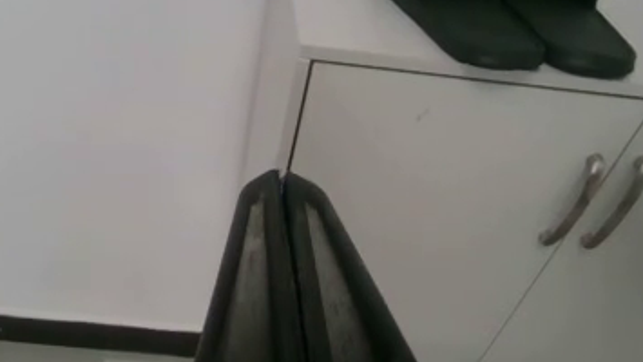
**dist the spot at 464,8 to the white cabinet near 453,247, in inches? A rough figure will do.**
8 inches

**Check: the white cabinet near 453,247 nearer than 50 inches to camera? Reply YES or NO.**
YES

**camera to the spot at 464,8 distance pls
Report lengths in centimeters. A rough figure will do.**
49 centimeters

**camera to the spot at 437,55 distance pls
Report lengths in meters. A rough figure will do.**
0.44 meters

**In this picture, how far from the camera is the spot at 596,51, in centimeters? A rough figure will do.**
47 centimeters

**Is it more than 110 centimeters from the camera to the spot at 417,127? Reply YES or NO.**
NO

